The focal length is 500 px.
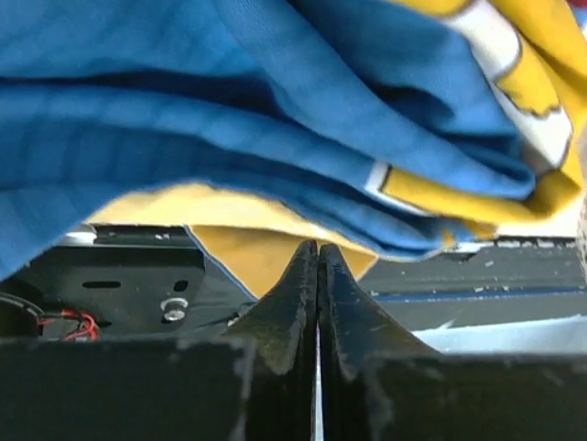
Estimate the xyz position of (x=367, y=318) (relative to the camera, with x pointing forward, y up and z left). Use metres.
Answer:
(0.090, -0.017, -0.013)

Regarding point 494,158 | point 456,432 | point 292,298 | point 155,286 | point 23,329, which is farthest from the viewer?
point 155,286

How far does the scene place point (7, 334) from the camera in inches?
7.89

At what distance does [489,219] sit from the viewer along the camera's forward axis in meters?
0.134

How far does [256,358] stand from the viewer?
4.0 cm

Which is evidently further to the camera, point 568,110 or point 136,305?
point 136,305

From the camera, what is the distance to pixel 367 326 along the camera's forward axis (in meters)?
0.086

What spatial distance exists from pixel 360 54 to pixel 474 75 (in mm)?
25

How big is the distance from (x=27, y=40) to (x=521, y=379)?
0.336ft

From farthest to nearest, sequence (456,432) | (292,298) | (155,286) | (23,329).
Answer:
(155,286) > (23,329) > (292,298) > (456,432)

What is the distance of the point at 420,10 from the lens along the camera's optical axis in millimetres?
84

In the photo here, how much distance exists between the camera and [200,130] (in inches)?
5.06

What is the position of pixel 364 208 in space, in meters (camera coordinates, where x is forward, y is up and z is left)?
(0.149, 0.004, -0.021)

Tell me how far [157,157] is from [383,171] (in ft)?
0.195

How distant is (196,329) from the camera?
11.12 inches

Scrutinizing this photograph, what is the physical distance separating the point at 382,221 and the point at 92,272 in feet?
0.442

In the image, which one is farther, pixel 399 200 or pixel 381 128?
pixel 399 200

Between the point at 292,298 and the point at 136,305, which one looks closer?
the point at 292,298

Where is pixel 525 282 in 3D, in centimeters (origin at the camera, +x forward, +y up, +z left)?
(36.4, -4.6, -17.3)

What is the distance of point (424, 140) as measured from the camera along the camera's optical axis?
11.4 cm

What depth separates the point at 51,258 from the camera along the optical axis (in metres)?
0.209

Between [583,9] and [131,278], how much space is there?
20.0 centimetres
